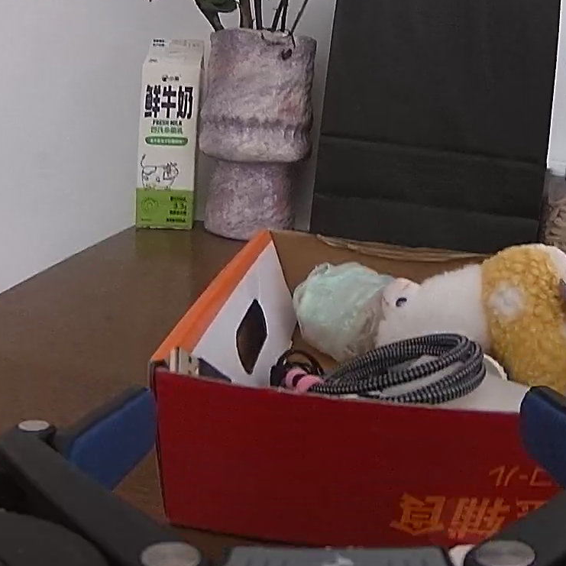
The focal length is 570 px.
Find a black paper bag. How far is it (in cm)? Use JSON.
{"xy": [439, 68], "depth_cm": 59.1}
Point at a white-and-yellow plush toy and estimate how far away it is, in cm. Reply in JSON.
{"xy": [506, 302], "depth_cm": 29.5}
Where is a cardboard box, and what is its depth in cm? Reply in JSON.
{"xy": [257, 460], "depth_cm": 18.3}
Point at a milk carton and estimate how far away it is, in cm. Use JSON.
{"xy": [172, 68], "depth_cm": 63.2}
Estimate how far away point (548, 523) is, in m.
0.066
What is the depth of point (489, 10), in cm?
57.1
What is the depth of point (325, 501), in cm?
18.7
